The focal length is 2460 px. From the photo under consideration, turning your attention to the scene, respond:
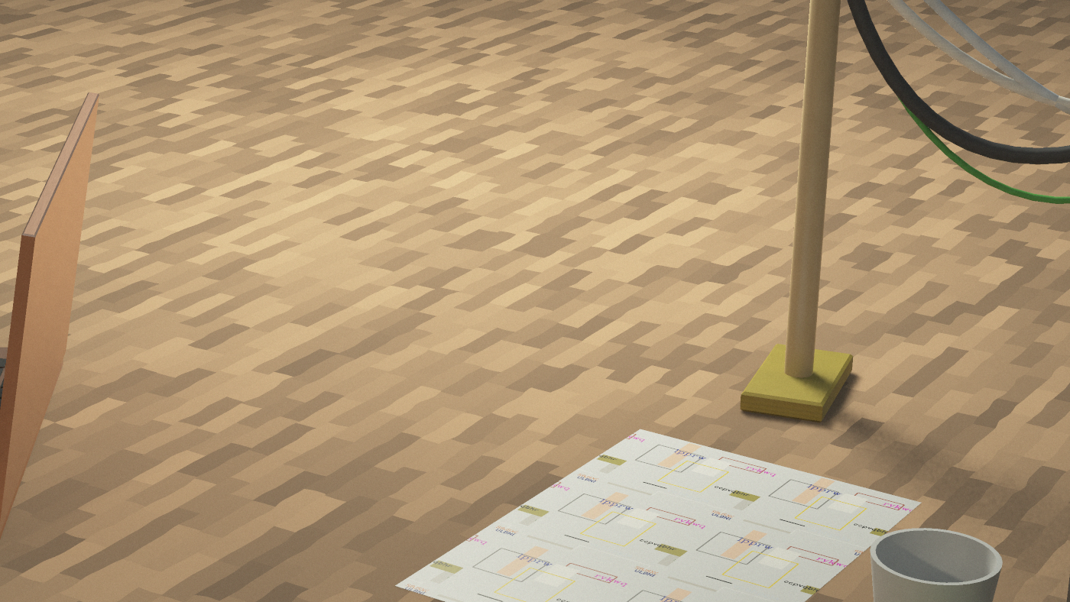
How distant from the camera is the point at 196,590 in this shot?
1.447 m

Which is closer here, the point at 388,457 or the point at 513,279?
the point at 388,457

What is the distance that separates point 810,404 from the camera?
5.634 feet

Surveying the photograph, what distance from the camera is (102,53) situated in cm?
264.2

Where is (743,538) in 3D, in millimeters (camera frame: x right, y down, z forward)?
(130, 149, 1537)

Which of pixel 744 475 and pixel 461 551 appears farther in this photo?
pixel 744 475

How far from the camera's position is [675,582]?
1.476 metres

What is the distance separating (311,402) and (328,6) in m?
1.233

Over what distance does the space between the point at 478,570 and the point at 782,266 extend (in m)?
0.636

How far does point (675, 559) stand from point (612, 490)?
106 millimetres

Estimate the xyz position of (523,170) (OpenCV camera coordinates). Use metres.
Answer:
(-0.011, -0.121, 2.277)

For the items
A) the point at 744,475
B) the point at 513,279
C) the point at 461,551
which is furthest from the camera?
the point at 513,279

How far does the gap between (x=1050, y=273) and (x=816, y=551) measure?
1.991 ft

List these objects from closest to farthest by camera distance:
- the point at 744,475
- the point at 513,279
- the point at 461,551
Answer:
the point at 461,551 → the point at 744,475 → the point at 513,279

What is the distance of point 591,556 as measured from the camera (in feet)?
4.941

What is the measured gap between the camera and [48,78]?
8.320 feet

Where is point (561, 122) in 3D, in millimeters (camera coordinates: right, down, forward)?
(26, -177, 2437)

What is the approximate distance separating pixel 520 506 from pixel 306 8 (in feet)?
4.620

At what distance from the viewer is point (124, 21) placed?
277.9cm

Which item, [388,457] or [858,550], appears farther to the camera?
[388,457]

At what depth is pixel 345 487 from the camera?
1.593 meters

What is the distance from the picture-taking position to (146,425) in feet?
5.505

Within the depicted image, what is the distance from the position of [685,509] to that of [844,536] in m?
0.104
